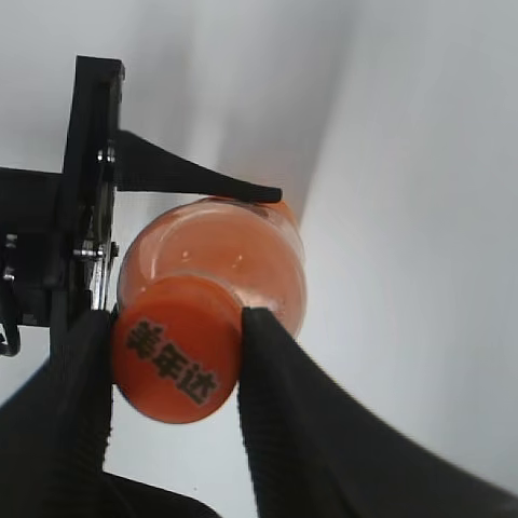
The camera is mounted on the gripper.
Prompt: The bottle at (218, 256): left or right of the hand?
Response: Right

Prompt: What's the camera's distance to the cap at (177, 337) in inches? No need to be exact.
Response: 4 in

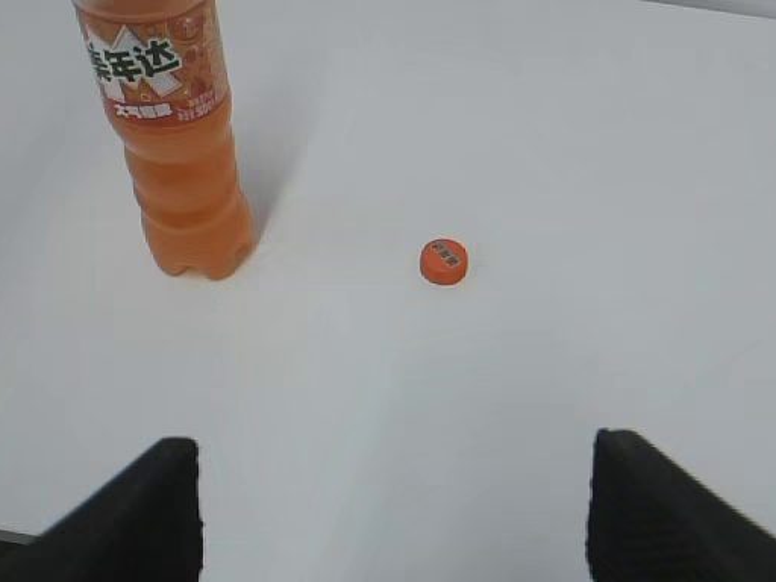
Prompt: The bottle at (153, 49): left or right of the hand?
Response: Left

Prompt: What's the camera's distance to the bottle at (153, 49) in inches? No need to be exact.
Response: 13 in

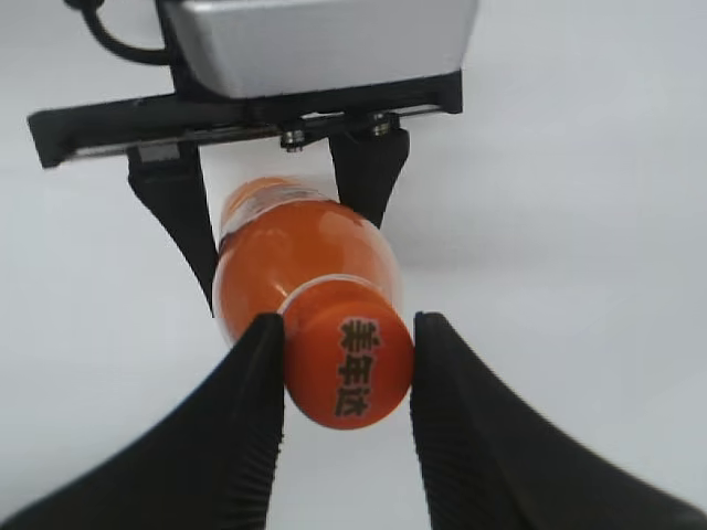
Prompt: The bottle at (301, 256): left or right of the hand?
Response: Left

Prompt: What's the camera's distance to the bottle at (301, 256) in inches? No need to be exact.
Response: 6 in

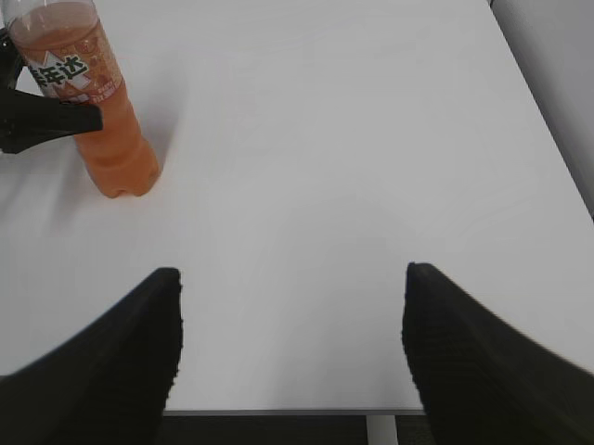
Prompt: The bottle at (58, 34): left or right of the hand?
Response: Left

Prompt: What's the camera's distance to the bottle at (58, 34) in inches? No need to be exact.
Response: 13 in

